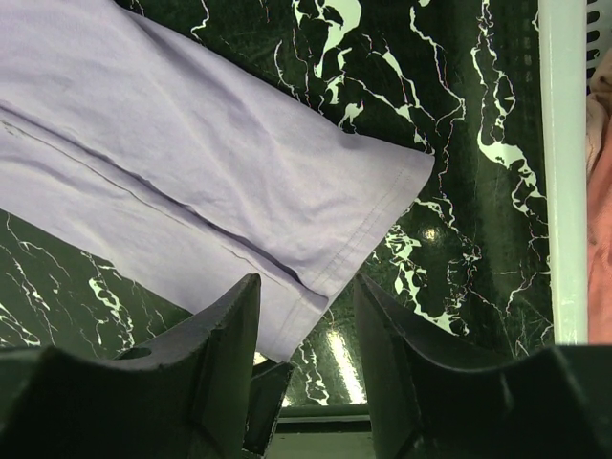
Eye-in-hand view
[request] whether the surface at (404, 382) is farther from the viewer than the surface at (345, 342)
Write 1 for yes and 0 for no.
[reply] 0
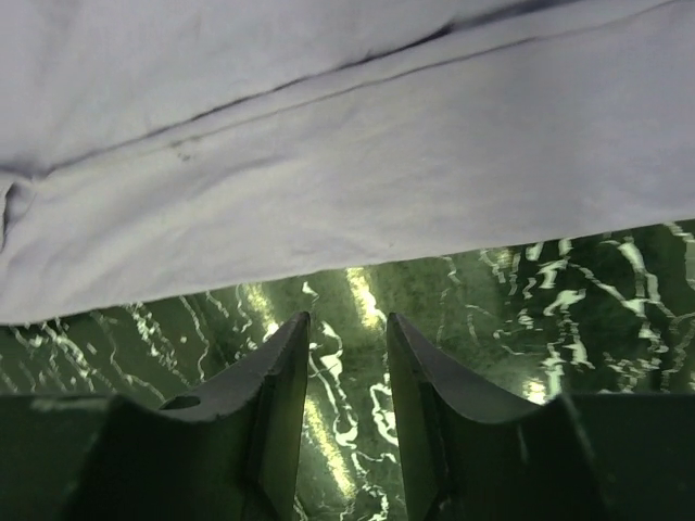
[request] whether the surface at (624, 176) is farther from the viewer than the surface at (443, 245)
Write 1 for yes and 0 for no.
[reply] 0
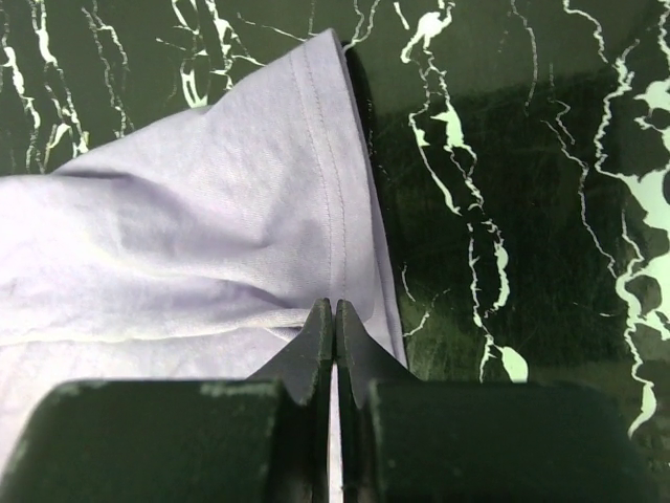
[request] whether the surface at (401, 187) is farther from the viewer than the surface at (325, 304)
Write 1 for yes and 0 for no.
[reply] 1
